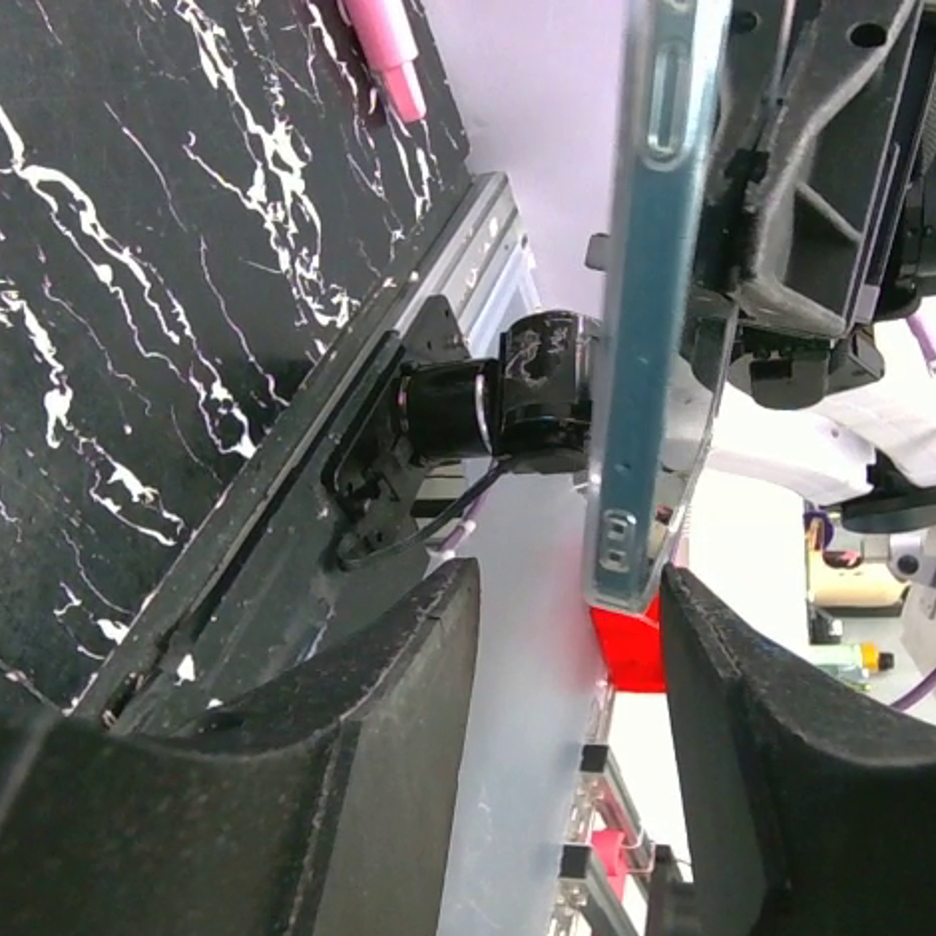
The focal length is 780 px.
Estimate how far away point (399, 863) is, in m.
0.085
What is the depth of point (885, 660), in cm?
273.5
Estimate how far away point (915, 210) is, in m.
0.258
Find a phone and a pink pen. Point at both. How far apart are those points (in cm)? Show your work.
Phone: pixel (656, 413), depth ~ 10.8 cm
Pink pen: pixel (395, 34), depth ~ 47.0 cm
Offset across the image ~ 29.0 cm
Depth offset = 47.0 - 10.8 = 36.2 cm
Distance = sqrt(offset across the image**2 + depth offset**2) = sqrt(29.0**2 + 36.2**2) = 46.4 cm
